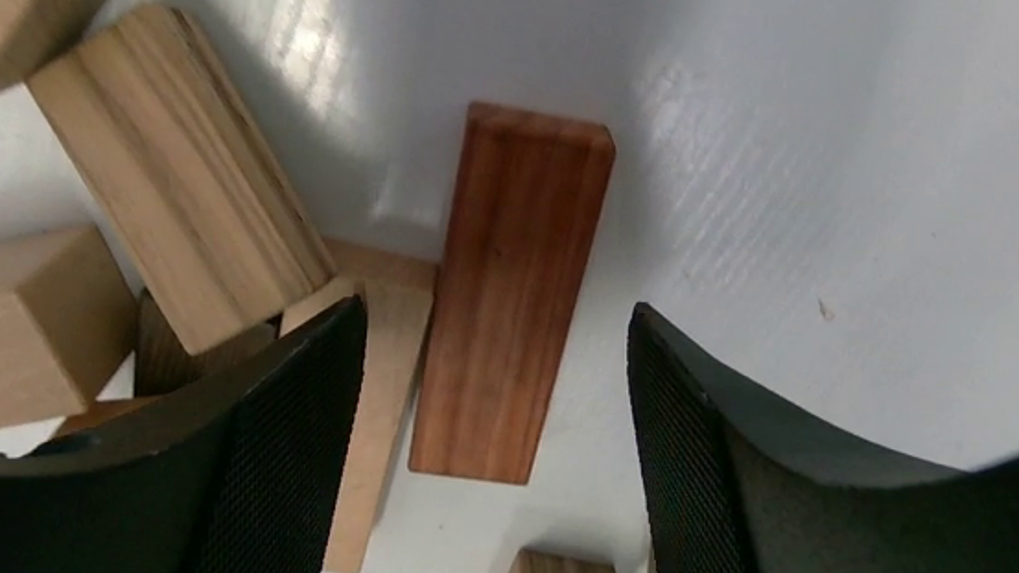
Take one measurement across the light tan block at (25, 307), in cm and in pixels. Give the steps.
Physical size ≈ 3.9 cm
Opposite edges: (13, 239), (46, 417)
Size in pixels = √((46 − 13)² + (417 − 239)²) = 181 px
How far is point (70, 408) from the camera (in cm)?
14.4
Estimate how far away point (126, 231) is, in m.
0.14
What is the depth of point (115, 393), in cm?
17.2
